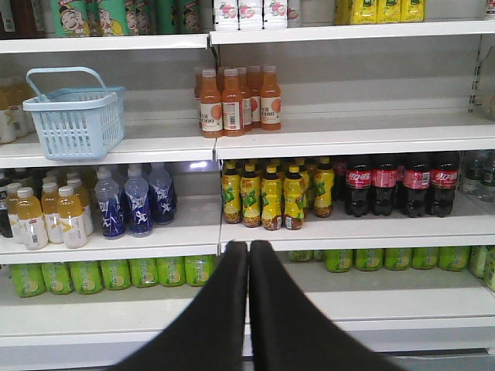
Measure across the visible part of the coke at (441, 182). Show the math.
True size ≈ 7.7 cm
Endpoints: (430, 181), (455, 185)
Size in the image = √((455 - 430)² + (185 - 181)²) = 25 px
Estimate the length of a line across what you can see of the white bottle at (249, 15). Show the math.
True size ≈ 5.9 cm
Endpoints: (239, 15), (261, 15)
Size in the image = 261 - 239 = 22 px
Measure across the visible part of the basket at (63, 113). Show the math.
True size ≈ 24.0 cm
Endpoints: (32, 113), (122, 113)
Size in the image = 122 - 32 = 90 px
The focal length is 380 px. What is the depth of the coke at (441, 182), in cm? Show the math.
Depth = focal length · true size / size in the image = 380 · 7.7 / 25 = 117.0 cm
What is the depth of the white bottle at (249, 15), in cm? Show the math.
Depth = focal length · true size / size in the image = 380 · 5.9 / 22 = 101.9 cm
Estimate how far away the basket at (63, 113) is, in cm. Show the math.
Depth = focal length · true size / size in the image = 380 · 24.0 / 90 = 101.3 cm
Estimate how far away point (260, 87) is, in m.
1.219
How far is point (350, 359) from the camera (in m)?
0.060
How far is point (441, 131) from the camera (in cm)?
111.5
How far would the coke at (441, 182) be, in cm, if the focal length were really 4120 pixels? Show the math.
Depth = focal length · true size / size in the image = 4120 · 7.7 / 25 = 1269.0 cm
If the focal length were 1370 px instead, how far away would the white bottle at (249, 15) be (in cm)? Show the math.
Depth = focal length · true size / size in the image = 1370 · 5.9 / 22 = 367.4 cm
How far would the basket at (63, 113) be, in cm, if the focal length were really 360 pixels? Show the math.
Depth = focal length · true size / size in the image = 360 · 24.0 / 90 = 96.0 cm
